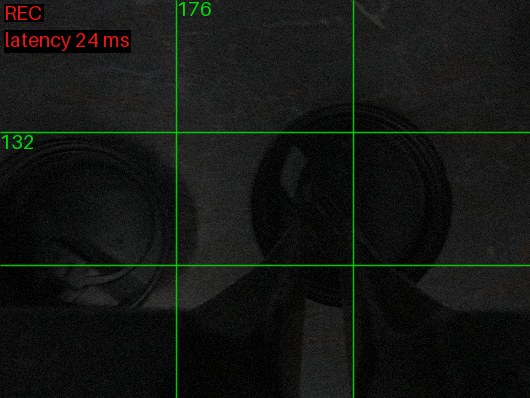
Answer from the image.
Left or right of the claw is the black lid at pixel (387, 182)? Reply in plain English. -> Going by the photo, right.
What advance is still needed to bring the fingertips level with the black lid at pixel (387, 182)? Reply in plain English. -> 5.0 cm more.
